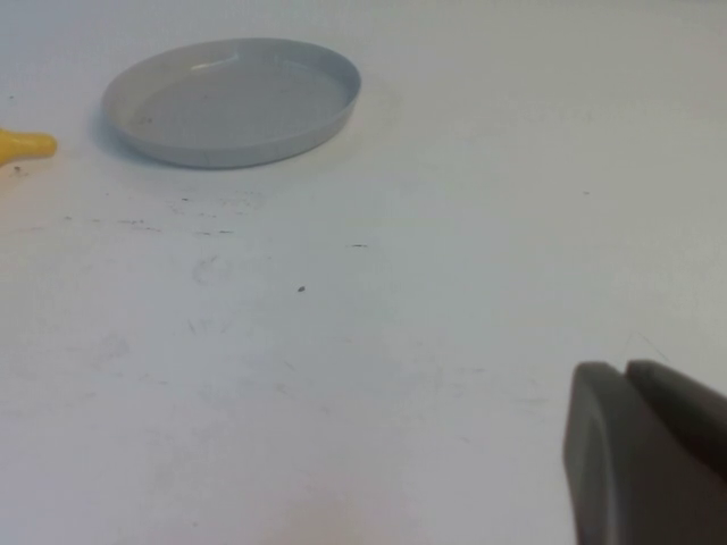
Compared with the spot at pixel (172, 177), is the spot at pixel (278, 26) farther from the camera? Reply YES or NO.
YES.
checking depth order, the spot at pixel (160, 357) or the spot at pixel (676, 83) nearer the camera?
The spot at pixel (160, 357), it seems.
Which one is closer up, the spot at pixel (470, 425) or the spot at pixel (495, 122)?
The spot at pixel (470, 425) is in front.
